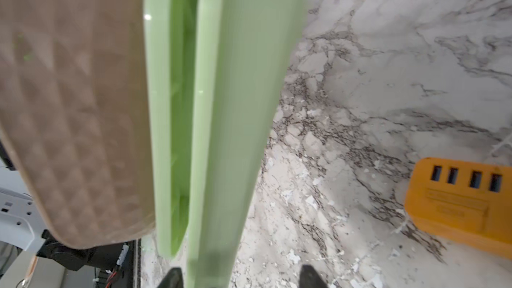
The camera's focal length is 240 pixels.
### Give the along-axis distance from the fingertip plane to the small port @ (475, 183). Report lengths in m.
0.080 m

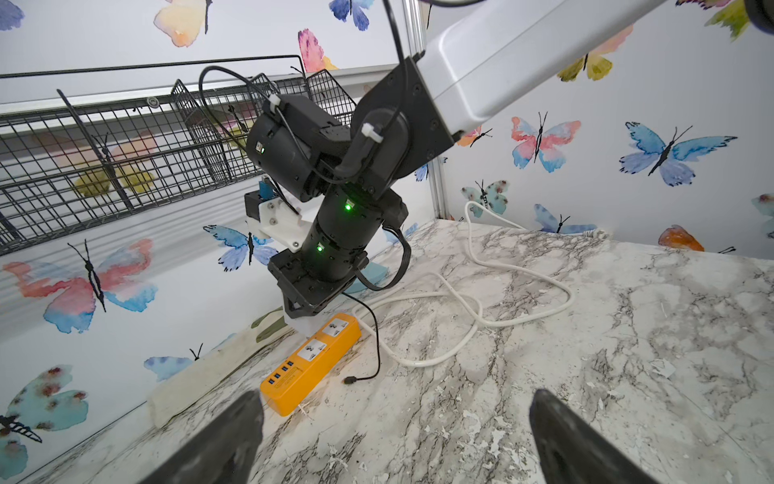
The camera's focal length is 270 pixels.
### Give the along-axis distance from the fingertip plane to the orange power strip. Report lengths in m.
0.193 m

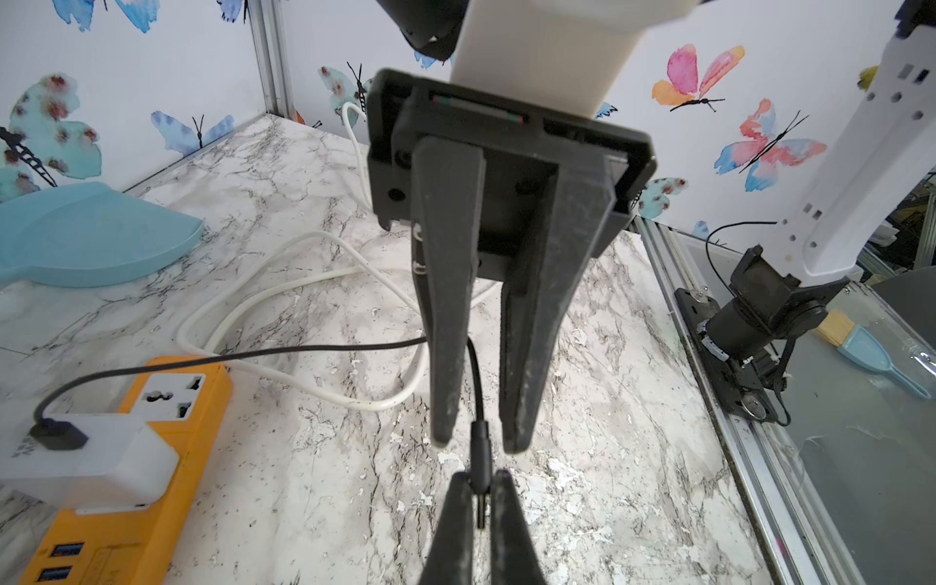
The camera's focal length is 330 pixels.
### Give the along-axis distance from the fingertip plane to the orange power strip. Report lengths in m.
0.039 m

